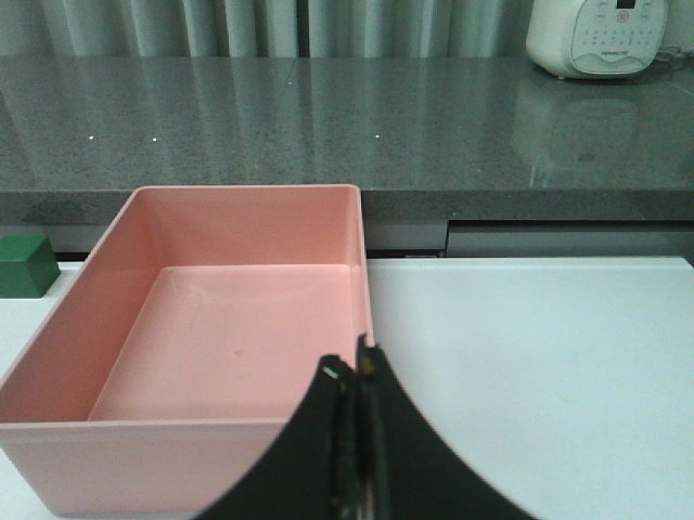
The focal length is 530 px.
### depth of the spot at pixel column 437, row 170
[centimeters] Just the number.
63.6

### depth of the spot at pixel column 317, row 471
[centimeters] Just the number.
7.2

### depth of the spot at pixel column 568, row 430
[centimeters] Just the number.
43.1

### depth of the spot at pixel column 522, row 48
[centimeters] Just the number.
112.7

### depth of the spot at pixel column 428, row 390
[centimeters] Just the number.
46.5

### depth of the spot at pixel column 320, row 65
[centimeters] Just the number.
104.2

